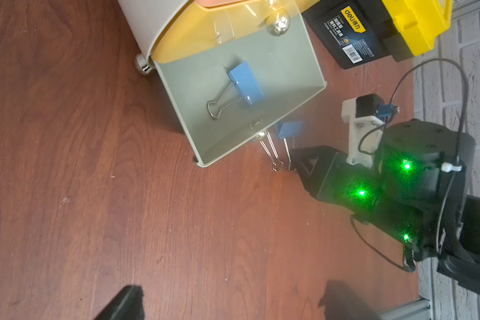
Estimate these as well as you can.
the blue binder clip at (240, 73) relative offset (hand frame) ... 5 mm right, 7 mm up, 285 mm forward
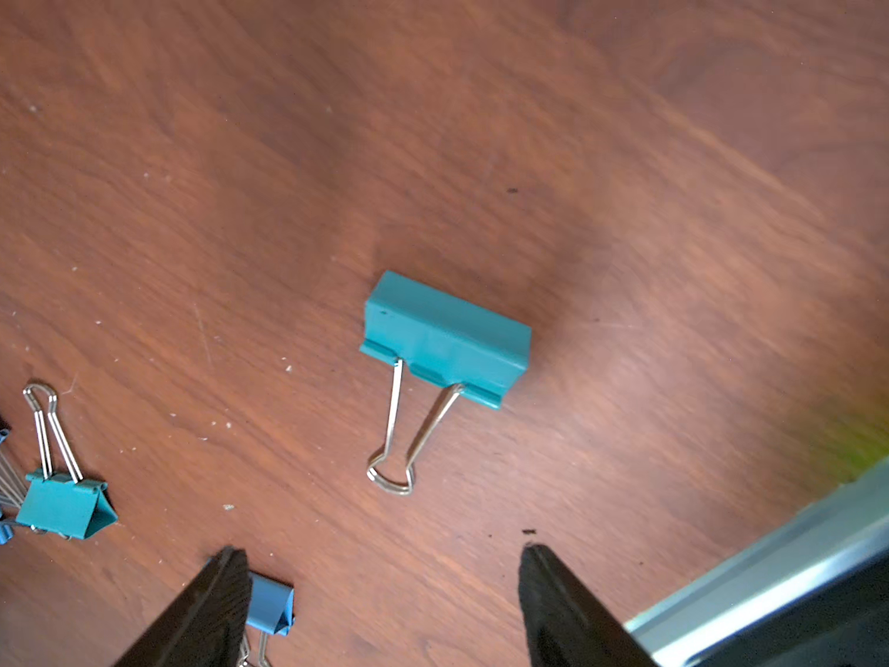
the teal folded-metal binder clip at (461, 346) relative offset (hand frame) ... 21 mm right, 36 mm up, 42 mm forward
